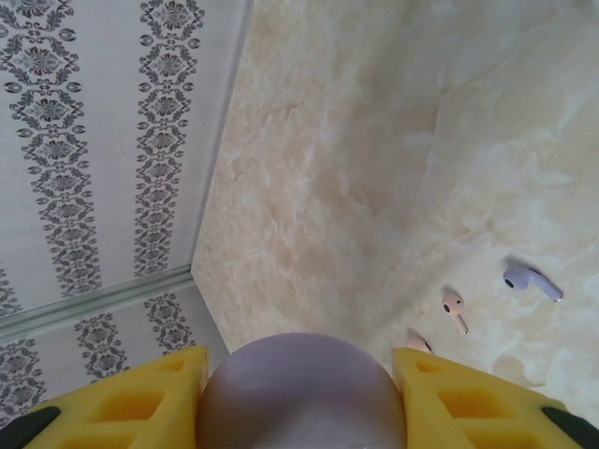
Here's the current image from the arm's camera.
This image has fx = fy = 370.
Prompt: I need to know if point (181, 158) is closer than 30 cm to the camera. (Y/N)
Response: N

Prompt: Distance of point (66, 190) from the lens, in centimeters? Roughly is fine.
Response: Somewhere near 52 cm.

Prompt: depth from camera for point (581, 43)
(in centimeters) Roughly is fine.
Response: Around 19 cm.

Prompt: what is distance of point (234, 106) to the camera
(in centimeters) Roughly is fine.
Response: 48 cm or so.

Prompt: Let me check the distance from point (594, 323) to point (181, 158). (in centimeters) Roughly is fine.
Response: ~54 cm

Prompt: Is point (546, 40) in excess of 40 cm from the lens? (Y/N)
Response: N

